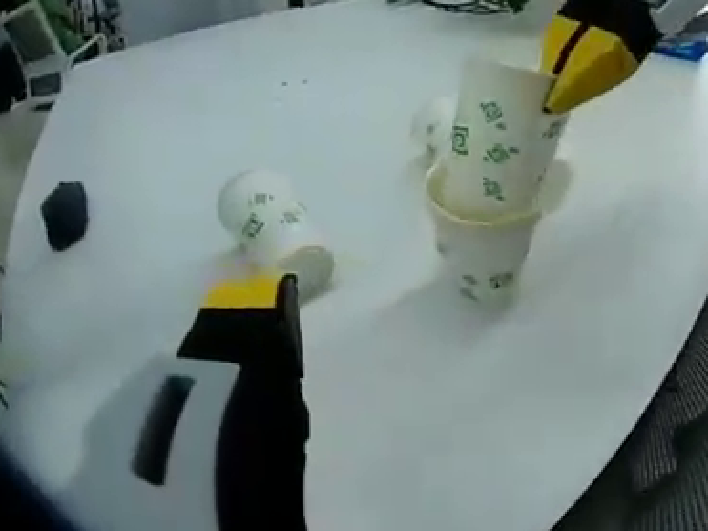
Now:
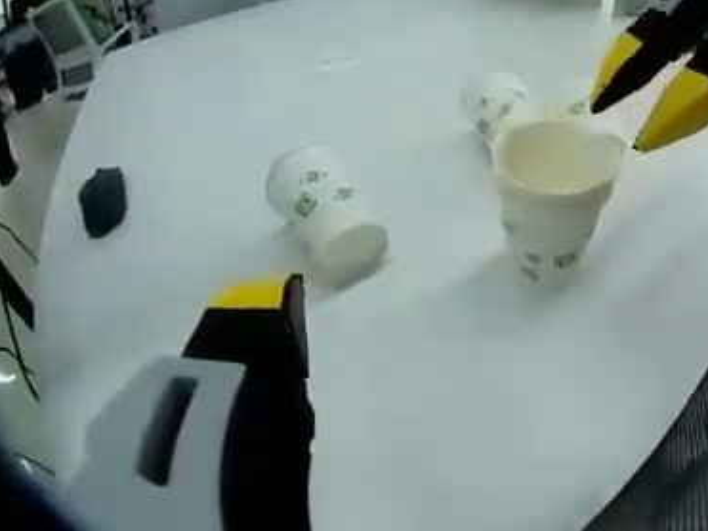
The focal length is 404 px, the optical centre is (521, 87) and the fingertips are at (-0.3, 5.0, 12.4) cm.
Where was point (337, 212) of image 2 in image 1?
[283, 235]
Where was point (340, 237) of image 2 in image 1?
[286, 260]
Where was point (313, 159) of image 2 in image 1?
[262, 181]
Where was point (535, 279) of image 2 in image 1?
[475, 301]
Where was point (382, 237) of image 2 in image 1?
[328, 260]
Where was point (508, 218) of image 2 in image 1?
[443, 241]
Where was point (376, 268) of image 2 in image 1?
[323, 290]
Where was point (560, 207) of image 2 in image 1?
[493, 229]
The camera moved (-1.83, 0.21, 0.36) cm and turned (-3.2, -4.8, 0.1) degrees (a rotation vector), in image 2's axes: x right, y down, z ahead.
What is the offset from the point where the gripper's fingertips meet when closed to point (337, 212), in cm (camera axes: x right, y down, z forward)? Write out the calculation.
Match in image 1: (283, 235)
Lens distortion: too large to triangulate
Depth by eye: about 23.0 cm
Right of the camera: about -11.7 cm
Down from the camera: about 8.0 cm
Offset = (right, down, depth) - fingertips = (-11.7, 8.0, 23.0) - (-0.3, 5.0, 12.4) = (-11.4, 3.0, 10.6) cm
Between the fingers? no
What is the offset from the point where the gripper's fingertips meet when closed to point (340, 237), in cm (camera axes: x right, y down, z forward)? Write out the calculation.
Match in image 1: (286, 260)
Lens distortion: too large to triangulate
Depth by eye: about 22.1 cm
Right of the camera: about -11.3 cm
Down from the camera: about 9.3 cm
Offset = (right, down, depth) - fingertips = (-11.3, 9.3, 22.1) - (-0.3, 5.0, 12.4) = (-11.0, 4.3, 9.7) cm
Between the fingers? no
